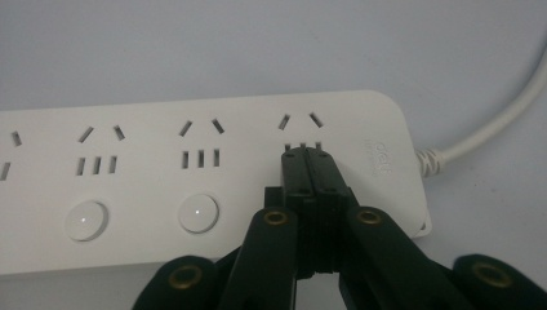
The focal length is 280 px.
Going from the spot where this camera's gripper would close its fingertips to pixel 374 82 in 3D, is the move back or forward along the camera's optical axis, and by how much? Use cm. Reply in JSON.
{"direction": "forward", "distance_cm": 5.6}

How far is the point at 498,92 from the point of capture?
0.17 meters

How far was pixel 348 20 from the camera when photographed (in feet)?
0.61

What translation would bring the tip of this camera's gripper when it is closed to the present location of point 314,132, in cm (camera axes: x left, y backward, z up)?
(-0.9, -0.8, 1.6)

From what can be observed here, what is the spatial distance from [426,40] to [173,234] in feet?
0.62

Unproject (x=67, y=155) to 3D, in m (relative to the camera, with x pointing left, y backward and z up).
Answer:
(0.086, -0.116, 0.000)

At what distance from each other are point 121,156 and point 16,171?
4.2cm

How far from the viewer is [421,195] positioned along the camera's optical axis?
11.0 cm

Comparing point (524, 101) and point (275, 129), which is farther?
point (524, 101)

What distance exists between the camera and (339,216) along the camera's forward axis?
75mm

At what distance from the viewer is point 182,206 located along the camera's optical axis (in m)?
0.11

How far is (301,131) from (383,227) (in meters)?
0.06

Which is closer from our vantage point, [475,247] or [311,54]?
[475,247]

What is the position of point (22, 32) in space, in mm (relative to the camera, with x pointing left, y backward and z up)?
(163, -182, 79)

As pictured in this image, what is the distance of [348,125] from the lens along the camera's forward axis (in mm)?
122

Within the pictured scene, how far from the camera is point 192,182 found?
11.2 centimetres

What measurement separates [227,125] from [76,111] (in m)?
0.07

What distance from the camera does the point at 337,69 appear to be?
17.2cm

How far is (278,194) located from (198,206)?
0.04 m

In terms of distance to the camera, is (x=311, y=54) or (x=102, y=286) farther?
(x=311, y=54)

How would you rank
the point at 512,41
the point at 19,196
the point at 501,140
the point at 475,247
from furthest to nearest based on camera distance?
1. the point at 512,41
2. the point at 501,140
3. the point at 475,247
4. the point at 19,196

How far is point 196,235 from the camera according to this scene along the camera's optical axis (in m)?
0.10

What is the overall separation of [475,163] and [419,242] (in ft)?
0.18

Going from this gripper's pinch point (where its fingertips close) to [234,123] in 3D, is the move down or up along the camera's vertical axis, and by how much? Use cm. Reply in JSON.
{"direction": "up", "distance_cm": 2.0}

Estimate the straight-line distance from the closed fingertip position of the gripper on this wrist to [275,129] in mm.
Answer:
21

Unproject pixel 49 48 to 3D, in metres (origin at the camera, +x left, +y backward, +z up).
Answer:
(0.142, -0.177, 0.068)

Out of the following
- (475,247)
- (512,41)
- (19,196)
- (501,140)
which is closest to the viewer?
(19,196)
